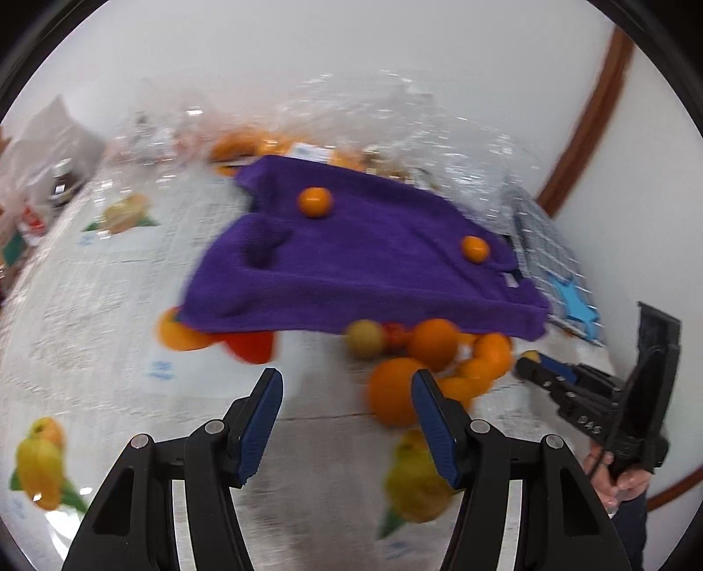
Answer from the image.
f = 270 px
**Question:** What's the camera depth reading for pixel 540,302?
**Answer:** Its depth is about 26.3 cm.

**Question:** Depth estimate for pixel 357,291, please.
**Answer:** Depth: 17.7 cm.

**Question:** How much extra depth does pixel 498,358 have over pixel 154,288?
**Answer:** My estimate is 3.4 cm.

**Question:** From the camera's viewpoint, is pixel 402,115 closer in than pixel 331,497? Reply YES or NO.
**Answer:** NO

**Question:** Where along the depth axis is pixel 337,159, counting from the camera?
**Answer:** Roughly 34.2 cm.

